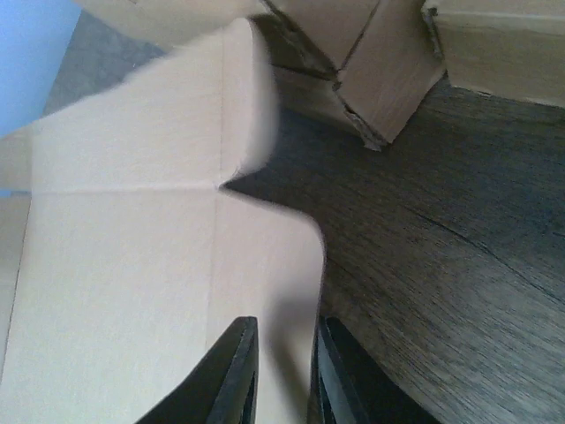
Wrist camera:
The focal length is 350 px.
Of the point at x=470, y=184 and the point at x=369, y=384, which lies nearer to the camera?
point at x=369, y=384
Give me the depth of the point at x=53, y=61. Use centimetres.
56.4
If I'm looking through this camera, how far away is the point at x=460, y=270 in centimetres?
15.3
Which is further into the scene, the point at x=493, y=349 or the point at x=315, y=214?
point at x=315, y=214
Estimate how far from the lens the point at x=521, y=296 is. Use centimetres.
13.8
